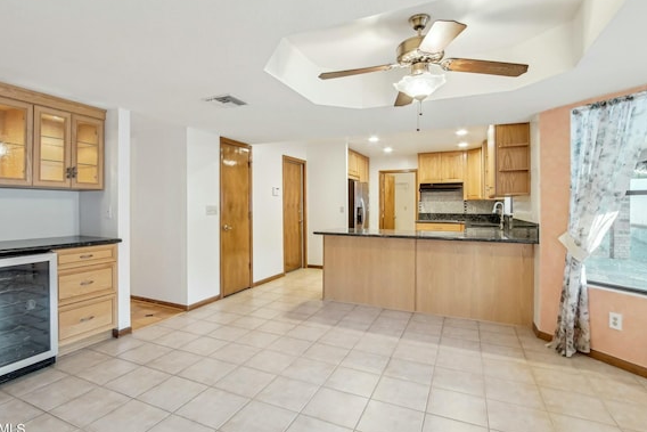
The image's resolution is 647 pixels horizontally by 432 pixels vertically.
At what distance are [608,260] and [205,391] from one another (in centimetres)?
326

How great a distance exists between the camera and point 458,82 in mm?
2898

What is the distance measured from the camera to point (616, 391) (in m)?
2.39

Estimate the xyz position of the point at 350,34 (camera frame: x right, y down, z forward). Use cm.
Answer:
(18, -121, 225)

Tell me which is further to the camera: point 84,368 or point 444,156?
point 444,156

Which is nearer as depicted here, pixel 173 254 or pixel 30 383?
pixel 30 383

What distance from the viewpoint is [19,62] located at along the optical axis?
207 centimetres

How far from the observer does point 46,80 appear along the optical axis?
2378 millimetres

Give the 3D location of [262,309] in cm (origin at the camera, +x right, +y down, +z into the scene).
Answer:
(-73, 111, 404)

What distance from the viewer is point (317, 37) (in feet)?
7.49

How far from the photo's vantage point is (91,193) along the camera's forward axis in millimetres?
3292

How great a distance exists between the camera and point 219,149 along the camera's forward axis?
4.34 metres

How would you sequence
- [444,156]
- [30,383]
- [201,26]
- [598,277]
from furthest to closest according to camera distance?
[444,156]
[598,277]
[30,383]
[201,26]

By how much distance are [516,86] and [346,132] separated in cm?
198

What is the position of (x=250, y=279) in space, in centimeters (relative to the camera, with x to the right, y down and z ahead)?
(-110, 95, 502)

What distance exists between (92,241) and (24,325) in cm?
78

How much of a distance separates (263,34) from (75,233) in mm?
2953

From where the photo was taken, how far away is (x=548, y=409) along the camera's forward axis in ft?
7.07

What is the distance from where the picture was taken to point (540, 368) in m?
2.70

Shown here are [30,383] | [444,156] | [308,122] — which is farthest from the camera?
[444,156]

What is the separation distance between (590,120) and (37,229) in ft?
16.2

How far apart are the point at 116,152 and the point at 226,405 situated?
247 centimetres
